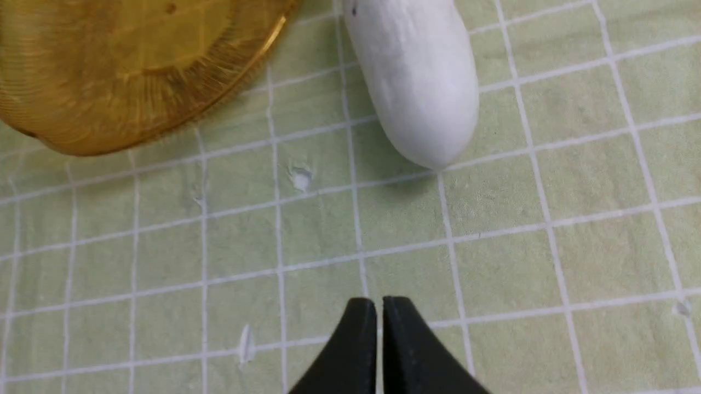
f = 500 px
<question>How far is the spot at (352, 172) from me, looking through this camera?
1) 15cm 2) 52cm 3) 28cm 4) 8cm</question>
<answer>3) 28cm</answer>
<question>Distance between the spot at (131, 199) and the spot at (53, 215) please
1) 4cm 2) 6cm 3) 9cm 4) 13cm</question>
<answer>2) 6cm</answer>
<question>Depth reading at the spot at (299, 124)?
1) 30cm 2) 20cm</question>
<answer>1) 30cm</answer>
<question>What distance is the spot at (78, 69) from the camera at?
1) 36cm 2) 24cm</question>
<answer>1) 36cm</answer>
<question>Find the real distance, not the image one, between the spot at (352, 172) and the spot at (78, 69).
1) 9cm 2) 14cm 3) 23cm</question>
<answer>3) 23cm</answer>
